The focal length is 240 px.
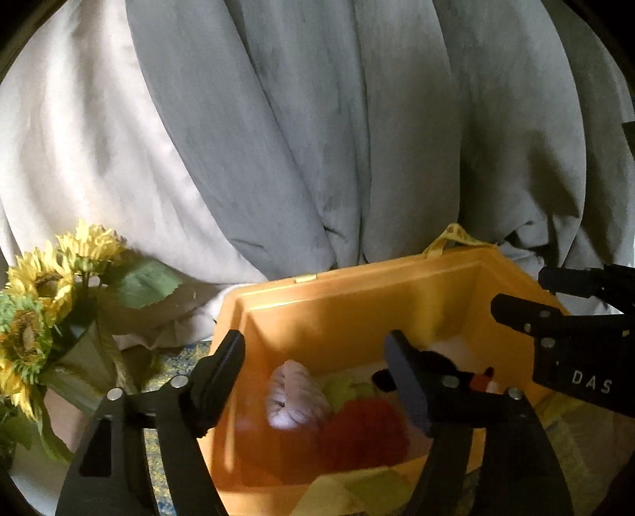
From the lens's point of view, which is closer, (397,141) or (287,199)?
(397,141)

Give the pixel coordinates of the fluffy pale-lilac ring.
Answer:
(296, 393)

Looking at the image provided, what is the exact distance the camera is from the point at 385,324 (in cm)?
25.3

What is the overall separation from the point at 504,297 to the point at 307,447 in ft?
0.62

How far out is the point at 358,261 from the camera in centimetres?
31.2

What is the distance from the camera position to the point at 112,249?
0.21 meters

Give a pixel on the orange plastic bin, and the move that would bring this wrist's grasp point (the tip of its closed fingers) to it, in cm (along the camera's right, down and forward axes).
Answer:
[357,302], offset (4.2, -0.3, 10.2)

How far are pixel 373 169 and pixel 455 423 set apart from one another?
0.752ft

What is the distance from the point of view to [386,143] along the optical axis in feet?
0.67

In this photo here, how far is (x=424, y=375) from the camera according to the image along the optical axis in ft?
0.25

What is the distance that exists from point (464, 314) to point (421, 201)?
6.14 inches

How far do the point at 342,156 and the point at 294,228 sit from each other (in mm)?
93

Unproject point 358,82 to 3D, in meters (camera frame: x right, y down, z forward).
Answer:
(0.043, -0.187, 0.189)

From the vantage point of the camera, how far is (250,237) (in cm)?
29.4

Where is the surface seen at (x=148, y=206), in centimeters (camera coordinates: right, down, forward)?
(-21.4, -8.1, 25.3)

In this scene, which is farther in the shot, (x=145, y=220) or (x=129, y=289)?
(x=145, y=220)

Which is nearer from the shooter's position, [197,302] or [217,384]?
[217,384]

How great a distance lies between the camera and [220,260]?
1.108 ft

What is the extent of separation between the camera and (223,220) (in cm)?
31.4
